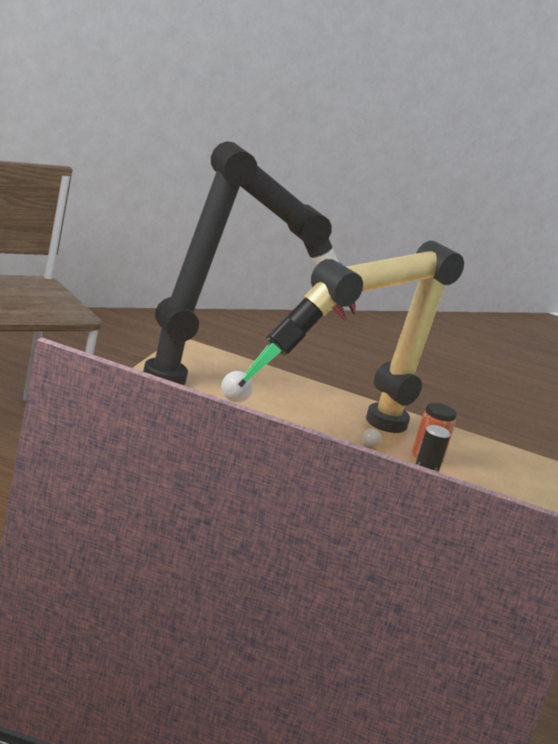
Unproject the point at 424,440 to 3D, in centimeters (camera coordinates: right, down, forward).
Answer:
(30.8, 14.5, 268.6)

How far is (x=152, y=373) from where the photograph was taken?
9.513ft

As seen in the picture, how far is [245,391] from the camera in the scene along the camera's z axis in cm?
265.4

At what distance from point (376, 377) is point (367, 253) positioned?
3347 millimetres

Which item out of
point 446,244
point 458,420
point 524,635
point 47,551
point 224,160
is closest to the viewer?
point 524,635

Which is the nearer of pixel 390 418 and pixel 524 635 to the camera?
pixel 524 635

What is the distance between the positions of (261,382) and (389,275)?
486mm

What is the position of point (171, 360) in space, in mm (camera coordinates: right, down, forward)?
(-246, -27, 2902)

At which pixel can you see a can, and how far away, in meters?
(433,447), 2.674 meters

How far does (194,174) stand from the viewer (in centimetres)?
552.8

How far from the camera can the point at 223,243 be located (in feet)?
18.922

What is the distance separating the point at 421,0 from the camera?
18.993 ft

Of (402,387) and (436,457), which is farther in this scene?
(402,387)

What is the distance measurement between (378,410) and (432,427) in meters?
0.308

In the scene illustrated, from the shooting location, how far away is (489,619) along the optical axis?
2.298 meters

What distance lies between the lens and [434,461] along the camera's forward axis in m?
2.685

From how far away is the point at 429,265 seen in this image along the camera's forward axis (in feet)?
9.267

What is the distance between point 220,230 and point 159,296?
2912mm
